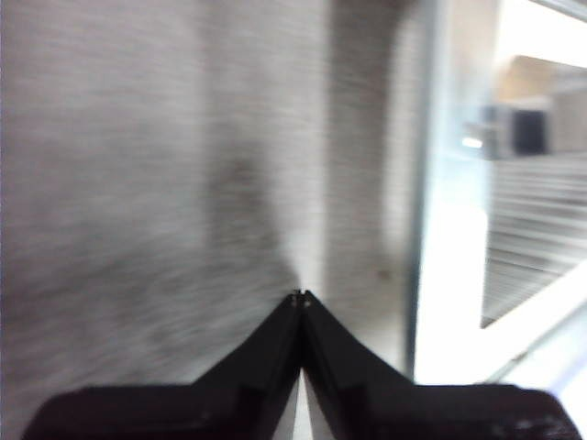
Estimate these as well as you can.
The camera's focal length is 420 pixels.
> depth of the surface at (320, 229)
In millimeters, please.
Approximately 139 mm
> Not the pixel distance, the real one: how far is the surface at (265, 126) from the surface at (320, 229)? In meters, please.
Approximately 0.039 m
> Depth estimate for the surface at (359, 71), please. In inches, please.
Approximately 5.4 in
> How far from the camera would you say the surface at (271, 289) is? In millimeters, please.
Approximately 130 mm
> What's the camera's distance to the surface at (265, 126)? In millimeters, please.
Approximately 119 mm
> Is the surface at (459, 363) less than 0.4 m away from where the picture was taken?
Yes
